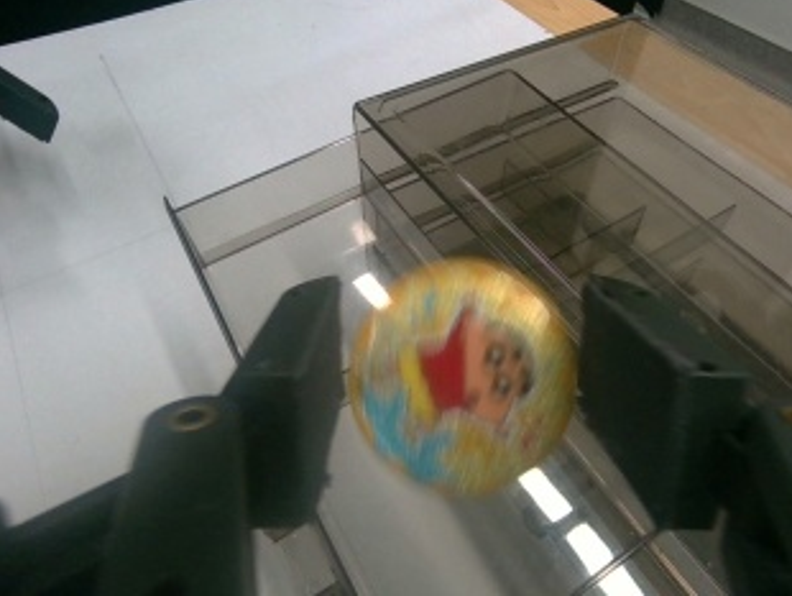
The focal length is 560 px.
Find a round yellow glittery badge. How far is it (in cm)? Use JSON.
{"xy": [461, 382], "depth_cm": 8.6}
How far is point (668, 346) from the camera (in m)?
0.073
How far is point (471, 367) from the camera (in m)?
0.086
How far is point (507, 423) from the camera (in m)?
0.085
